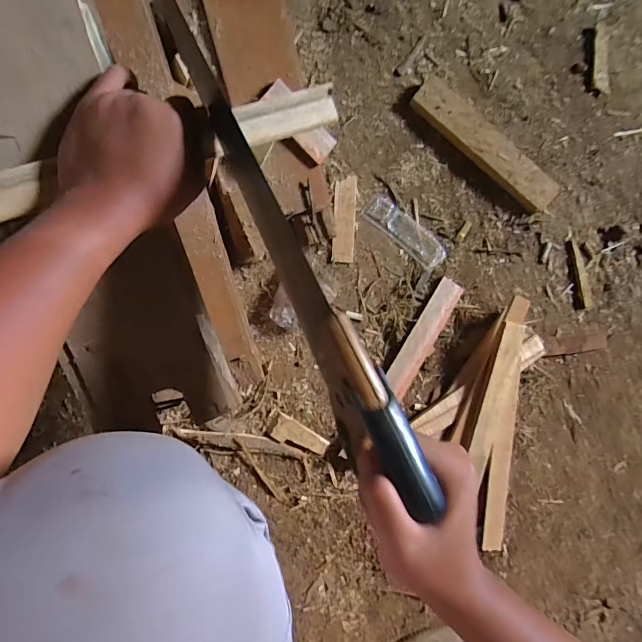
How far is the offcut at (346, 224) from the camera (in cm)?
59.9
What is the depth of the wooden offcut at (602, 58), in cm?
66.6
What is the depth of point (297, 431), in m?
0.573
